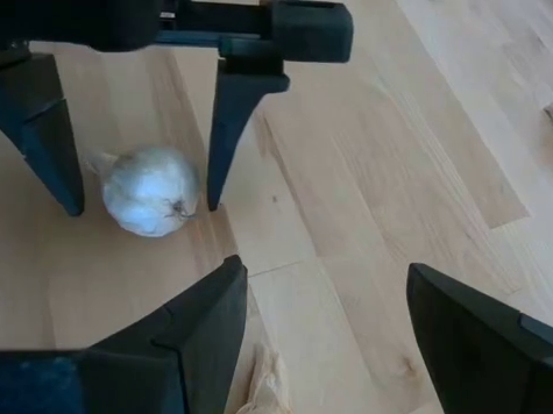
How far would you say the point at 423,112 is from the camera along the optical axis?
31.0cm

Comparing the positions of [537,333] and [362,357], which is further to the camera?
[362,357]

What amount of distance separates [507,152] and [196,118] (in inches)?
10.31

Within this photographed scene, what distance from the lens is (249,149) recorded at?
0.247m

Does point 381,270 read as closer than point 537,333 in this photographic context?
No

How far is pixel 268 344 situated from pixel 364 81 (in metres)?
0.221

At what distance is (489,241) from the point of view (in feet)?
0.874

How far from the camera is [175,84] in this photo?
0.255 metres

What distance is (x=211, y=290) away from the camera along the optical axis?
0.082m

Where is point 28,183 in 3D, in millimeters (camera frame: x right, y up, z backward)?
(-129, 12, -202)

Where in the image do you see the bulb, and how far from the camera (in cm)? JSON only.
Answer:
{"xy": [150, 192], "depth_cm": 17.6}

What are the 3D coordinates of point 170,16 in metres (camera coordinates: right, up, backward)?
(-0.041, 0.075, -0.150)

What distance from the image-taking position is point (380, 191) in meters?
0.260

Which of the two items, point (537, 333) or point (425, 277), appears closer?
point (537, 333)

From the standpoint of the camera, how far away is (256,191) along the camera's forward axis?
0.235 metres

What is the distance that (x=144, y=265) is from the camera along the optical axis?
19.8 cm

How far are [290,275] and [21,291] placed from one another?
131 mm

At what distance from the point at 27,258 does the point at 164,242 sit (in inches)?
2.49
